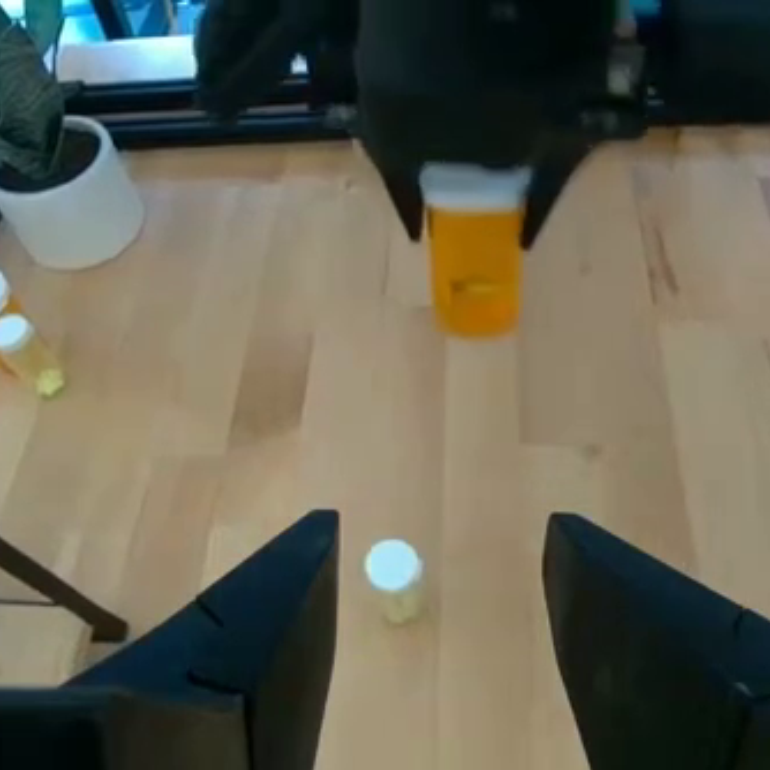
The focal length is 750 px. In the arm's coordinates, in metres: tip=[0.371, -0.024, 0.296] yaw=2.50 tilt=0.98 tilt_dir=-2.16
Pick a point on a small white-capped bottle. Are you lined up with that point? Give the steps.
Small white-capped bottle: pixel (390, 575)
Where the gripper would land if it went straight down: below the image
Gap right in the image ≈ -0.025 m
Gap up in the image ≈ 0.105 m
Image right, in the arm's axes = (cos(yaw), sin(yaw)) = (cos(2.50), sin(2.50)) = (-0.801, 0.598)
Image up, in the arm's axes = (-sin(yaw), cos(yaw)) = (-0.598, -0.801)
Move = gap right * image right + gap up * image up = -0.025 * (-0.801, 0.598) + 0.105 * (-0.598, -0.801) = (-0.043, -0.099) m
Target = tip + move = (0.371, -0.024) + (-0.043, -0.099) = (0.328, -0.123) m
Length of the move = sqrt((-0.043)^2 + (-0.099)^2) = 0.108 m
Lined up (within 0.02 m)? 0.108 >= 0.02, so no
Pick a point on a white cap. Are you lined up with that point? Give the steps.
White cap: pixel (476, 190)
Where the gripper would land if it went straight down: below the image
Gap right in the image ≈ 0.019 m
Gap up in the image ≈ 0.182 m
Image right, in the arm's axes = (cos(yaw), sin(yaw)) = (cos(2.50), sin(2.50)) = (-0.801, 0.598)
Image up, in the arm's axes = (-sin(yaw), cos(yaw)) = (-0.598, -0.801)
Move = gap right * image right + gap up * image up = 0.019 * (-0.801, 0.598) + 0.182 * (-0.598, -0.801) = (-0.124, -0.134) m
Target = tip + move = (0.371, -0.024) + (-0.124, -0.134) = (0.247, -0.158) m
Length of the move = sqrt((-0.124)^2 + (-0.134)^2) = 0.183 m
Lined up (within 0.02 m)? 0.183 >= 0.02, so no
